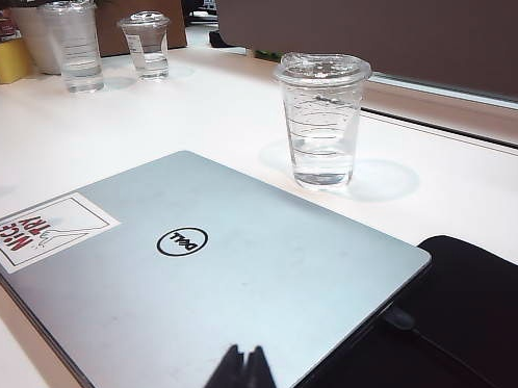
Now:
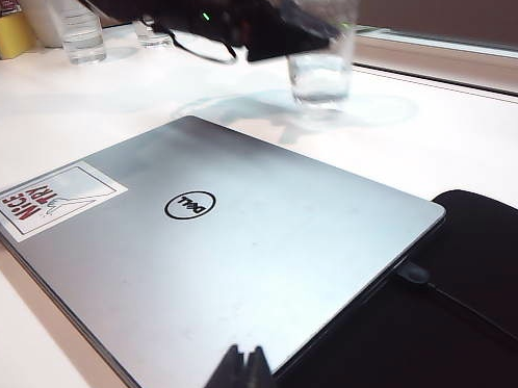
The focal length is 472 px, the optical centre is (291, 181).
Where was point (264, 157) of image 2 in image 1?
[257, 196]
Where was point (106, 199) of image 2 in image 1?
[99, 232]
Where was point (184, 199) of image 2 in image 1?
[176, 235]
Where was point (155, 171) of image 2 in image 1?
[149, 205]
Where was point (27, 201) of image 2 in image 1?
[20, 231]
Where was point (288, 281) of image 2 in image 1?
[277, 323]
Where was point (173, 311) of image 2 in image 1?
[162, 351]
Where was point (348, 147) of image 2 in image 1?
[339, 188]
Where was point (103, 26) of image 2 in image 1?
[102, 55]
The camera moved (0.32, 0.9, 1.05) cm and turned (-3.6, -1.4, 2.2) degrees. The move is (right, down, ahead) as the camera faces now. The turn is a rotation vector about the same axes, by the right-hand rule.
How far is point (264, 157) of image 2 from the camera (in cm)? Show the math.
Match in image 1: (257, 196)
Lens distortion: small
With the camera's turn undone = (257, 196) rotated by (3.6, 1.4, -2.2) degrees = (269, 167)
Shift in y = 167 - 157 = 10 px
Pixels from centre = 167 - 181 = -14 px
Depth = (focal length * move down - pixels from centre * move ahead) / shift = (472 * 0.9 - (-14) * 1.05) / 10 = (424.8 - (-14.7)) / 10 = 439.5 / 10 = 44.0 cm
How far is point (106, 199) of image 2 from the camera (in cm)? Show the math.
Match in image 1: (99, 232)
Lens distortion: small
With the camera's turn undone = (99, 232) rotated by (3.6, 1.4, -2.2) degrees = (115, 209)
Shift in y = 209 - 199 = 10 px
Pixels from centre = 209 - 181 = 28 px
Depth = (focal length * move down - pixels from centre * move ahead) / shift = (472 * 0.9 - 28 * 1.05) / 10 = (424.8 - 29.4) / 10 = 395.4 / 10 = 39.5 cm
